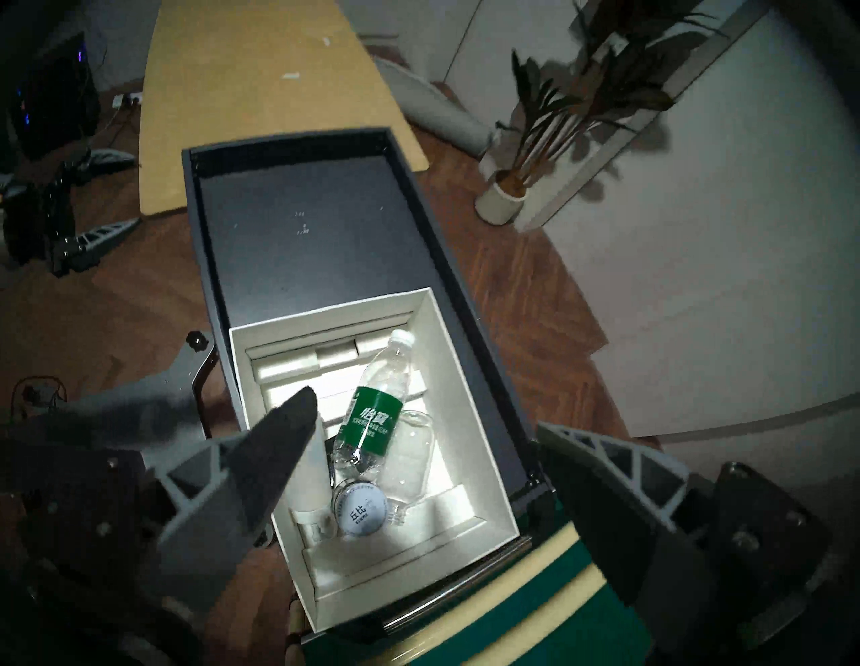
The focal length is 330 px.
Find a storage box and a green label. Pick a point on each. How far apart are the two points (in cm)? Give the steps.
Storage box: pixel (347, 576), depth ≈ 34.6 cm
Green label: pixel (374, 410), depth ≈ 36.8 cm
Gap across the image ≈ 19.8 cm
Depth gap = 36.8 − 34.6 = 2.2 cm
Straight-line distance = √(gap across the image² + depth gap²) = √(19.8² + 2.2²) = 19.9 cm
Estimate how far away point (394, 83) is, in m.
1.763
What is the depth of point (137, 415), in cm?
92.5
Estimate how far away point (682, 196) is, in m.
1.235
